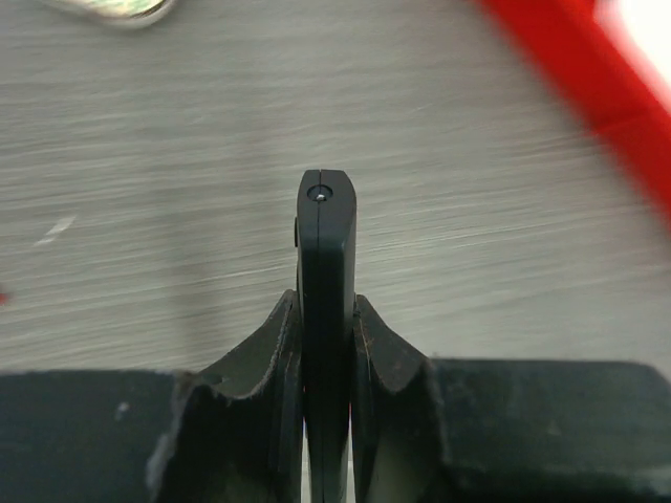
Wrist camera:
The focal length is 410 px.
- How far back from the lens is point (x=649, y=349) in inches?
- 13.9 inches.
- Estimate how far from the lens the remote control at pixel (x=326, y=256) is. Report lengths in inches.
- 3.5 inches.
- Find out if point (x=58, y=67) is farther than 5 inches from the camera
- Yep.
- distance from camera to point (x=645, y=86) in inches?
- 10.1 inches.
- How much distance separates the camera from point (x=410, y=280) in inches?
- 11.9 inches.
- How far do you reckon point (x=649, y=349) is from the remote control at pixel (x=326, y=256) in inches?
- 15.4 inches.
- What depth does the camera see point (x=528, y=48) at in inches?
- 11.9 inches.
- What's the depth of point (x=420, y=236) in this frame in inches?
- 12.0 inches.
